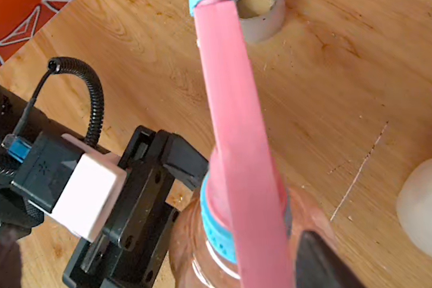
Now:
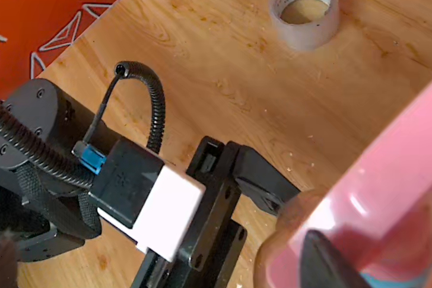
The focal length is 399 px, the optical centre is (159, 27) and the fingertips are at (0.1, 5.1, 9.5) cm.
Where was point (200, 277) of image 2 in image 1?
[133, 257]
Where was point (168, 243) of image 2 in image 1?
[92, 221]
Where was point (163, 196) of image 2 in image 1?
[79, 184]
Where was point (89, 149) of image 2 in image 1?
[17, 142]
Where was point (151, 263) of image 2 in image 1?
[84, 246]
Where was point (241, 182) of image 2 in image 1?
[169, 167]
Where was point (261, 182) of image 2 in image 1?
[186, 166]
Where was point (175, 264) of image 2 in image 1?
[108, 246]
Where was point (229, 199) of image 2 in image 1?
[160, 183]
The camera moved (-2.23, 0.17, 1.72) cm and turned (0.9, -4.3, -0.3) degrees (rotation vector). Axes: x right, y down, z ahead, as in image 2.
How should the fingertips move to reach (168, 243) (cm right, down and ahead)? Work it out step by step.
Match in image 1: (92, 221)
Lens distortion: small
Without the rotation = (92, 221) rotated by (-0.9, 4.3, 0.3) degrees = (121, 227)
Disparity in x = 121 - 168 = -47 px
Pixels from centre = 121 - 159 = -38 px
Depth = (focal length · move right - pixels from centre · move ahead) / disparity = (399 · (-2.23) - (-38) · 1.72) / (-47) = (-889.77 - (-65.36)) / (-47) = -824.41 / (-47) = 17.5 cm
Right of the camera ≈ 0.4 cm
Down from the camera ≈ 8.8 cm
Offset = (right, down, depth) - fingertips = (0.4, 8.8, 17.5) - (0.1, 5.1, 9.5) = (0.3, 3.7, 8.0) cm
Between the fingers? no
